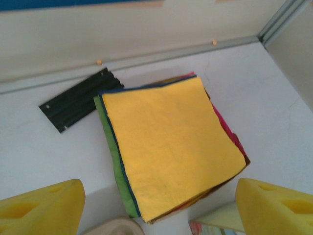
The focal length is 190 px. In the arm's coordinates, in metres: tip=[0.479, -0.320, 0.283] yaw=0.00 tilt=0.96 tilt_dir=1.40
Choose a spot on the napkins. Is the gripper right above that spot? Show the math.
Napkins: at (171, 147)
Spot straight below the gripper: (126, 208)
Offset right in the picture ≈ 0.068 m
Offset up in the picture ≈ 0.093 m
Picture right, in the arm's axes = (cos(yaw), sin(yaw)) = (cos(0.00), sin(0.00)) = (1.000, 0.000)
Picture up, in the arm's axes = (-sin(yaw), cos(yaw)) = (0.000, 1.000)
Move = offset right * picture right + offset up * picture up = 0.068 * (1.000, 0.000) + 0.093 * (0.000, 1.000) = (0.068, 0.093) m
New position = tip + move = (0.479, -0.320) + (0.068, 0.093) = (0.547, -0.227) m
Distance to move = sqrt(0.068^2 + 0.093^2) = 0.115 m
Lined up (within 0.02 m)? 0.115 >= 0.02, so no
